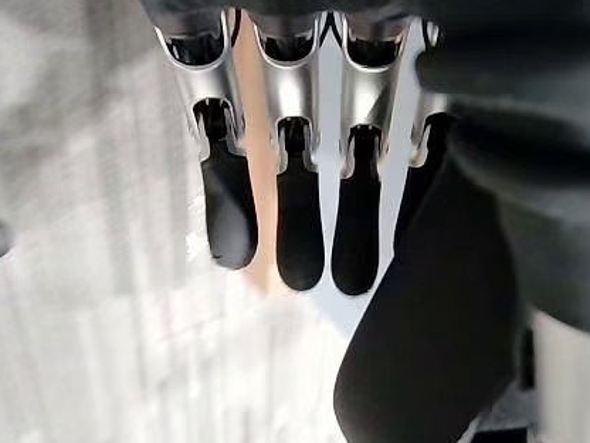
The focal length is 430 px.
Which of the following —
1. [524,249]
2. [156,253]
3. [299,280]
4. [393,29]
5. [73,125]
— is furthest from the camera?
[156,253]

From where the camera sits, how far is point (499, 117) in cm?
6.5

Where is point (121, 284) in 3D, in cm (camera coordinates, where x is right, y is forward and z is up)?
(-29.8, 77.2, -11.0)

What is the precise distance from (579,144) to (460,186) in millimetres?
34

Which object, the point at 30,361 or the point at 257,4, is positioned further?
the point at 30,361

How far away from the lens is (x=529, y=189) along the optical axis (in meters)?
0.06

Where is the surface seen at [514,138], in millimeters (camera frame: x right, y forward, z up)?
(34, 64, 13)

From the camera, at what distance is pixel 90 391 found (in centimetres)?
81.8

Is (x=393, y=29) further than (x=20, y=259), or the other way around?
(x=20, y=259)

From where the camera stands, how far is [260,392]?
116.7 cm

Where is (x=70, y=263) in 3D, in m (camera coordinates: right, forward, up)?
(-0.348, 0.700, -0.065)

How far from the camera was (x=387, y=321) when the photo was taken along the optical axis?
109 millimetres

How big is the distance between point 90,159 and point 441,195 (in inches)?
25.91

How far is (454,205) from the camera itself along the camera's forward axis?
0.303 ft

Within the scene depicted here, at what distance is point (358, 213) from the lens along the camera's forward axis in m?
0.11

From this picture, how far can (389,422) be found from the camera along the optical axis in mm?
114

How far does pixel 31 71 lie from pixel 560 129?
65.8 centimetres

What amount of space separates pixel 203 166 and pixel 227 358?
971 mm

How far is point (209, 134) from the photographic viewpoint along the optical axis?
0.12m

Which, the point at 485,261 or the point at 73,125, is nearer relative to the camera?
the point at 485,261

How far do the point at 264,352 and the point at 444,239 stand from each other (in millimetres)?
1076

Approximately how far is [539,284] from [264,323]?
1028 mm

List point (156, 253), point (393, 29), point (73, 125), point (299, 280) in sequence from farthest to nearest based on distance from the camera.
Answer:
point (156, 253) → point (73, 125) → point (299, 280) → point (393, 29)
